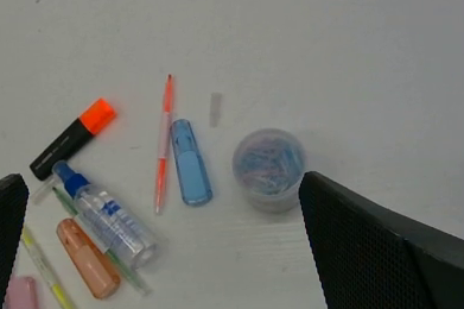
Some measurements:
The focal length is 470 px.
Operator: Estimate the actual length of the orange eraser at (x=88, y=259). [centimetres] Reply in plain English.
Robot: Taking its longest dimension, the orange eraser at (x=88, y=259) measures about 8.6 centimetres.
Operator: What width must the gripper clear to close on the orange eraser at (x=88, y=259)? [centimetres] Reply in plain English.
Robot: Edge to edge, the orange eraser at (x=88, y=259) spans 2.6 centimetres.
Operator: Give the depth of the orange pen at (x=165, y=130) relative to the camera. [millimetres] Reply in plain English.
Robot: The depth of the orange pen at (x=165, y=130) is 466 millimetres.
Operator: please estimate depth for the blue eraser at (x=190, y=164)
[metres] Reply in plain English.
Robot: Along the camera's viewing axis, the blue eraser at (x=190, y=164) is 0.433 metres out.
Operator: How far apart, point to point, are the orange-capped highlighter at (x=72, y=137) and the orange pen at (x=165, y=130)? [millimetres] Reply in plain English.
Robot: The estimated distance from the orange pen at (x=165, y=130) to the orange-capped highlighter at (x=72, y=137) is 96 millimetres.
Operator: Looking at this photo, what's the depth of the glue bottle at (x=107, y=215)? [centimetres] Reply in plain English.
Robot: The range from the camera to the glue bottle at (x=107, y=215) is 42.4 centimetres.
